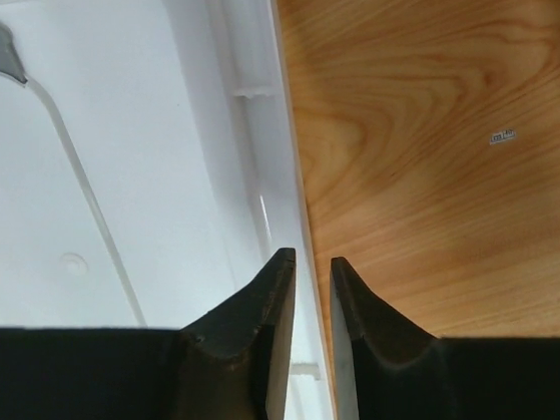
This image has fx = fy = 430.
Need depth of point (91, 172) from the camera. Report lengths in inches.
7.0 in

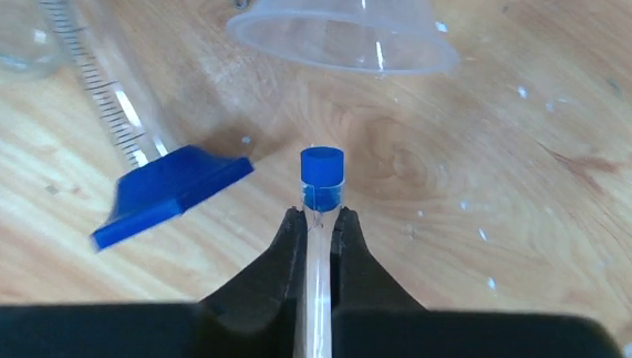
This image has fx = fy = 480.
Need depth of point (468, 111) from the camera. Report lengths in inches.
6.4 in

